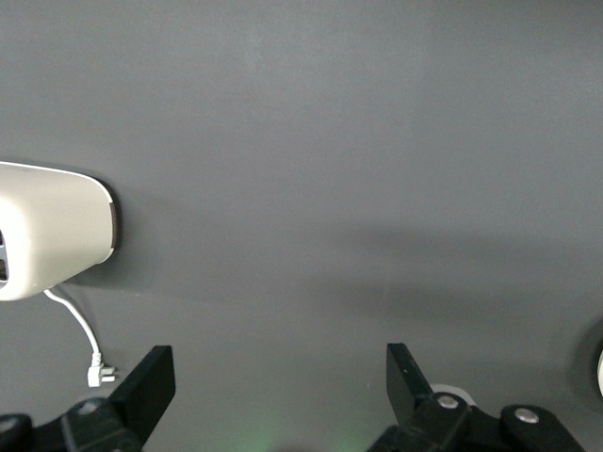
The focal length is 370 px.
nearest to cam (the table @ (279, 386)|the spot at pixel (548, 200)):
spot at pixel (548, 200)
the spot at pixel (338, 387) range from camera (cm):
57.4
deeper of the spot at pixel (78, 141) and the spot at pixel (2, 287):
spot at pixel (78, 141)
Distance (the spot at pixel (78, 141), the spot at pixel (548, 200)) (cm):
64.4
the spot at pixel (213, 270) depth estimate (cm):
54.6
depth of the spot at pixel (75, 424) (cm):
9.9
